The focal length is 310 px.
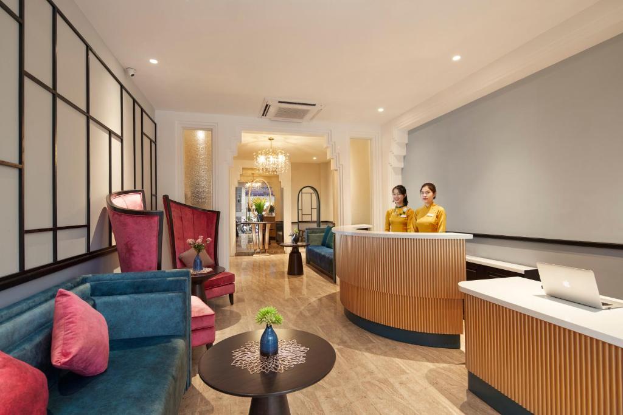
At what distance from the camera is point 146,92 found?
423 cm

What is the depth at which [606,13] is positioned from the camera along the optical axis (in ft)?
8.21

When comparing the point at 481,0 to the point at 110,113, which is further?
the point at 110,113

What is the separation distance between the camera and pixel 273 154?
25.7ft

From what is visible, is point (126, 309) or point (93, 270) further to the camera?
point (93, 270)

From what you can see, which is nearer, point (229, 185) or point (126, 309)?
point (126, 309)

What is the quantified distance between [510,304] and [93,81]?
3.57m

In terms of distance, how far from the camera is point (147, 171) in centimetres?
441

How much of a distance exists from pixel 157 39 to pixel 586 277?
3.71m

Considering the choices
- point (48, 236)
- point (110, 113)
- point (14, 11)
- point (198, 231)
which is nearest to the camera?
point (14, 11)

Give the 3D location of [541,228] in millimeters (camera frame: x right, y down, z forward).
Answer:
(2577, 232, 3504)

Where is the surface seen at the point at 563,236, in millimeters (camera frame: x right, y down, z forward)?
(2629, 304, 3256)

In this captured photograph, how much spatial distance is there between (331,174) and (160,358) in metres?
9.10

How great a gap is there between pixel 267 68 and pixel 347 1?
1.39 m

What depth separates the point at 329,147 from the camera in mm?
5891

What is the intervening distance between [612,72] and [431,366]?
309 centimetres

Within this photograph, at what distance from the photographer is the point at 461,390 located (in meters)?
2.21

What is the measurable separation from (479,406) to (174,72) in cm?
429

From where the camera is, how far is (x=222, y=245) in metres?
5.18

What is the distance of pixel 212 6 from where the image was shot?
2518 mm

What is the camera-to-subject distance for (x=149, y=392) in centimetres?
144

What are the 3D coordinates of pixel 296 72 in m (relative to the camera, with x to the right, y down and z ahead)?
(-0.18, -1.61, 3.71)

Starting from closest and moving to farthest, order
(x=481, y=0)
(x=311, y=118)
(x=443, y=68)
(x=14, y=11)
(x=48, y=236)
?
(x=14, y=11) → (x=48, y=236) → (x=481, y=0) → (x=443, y=68) → (x=311, y=118)
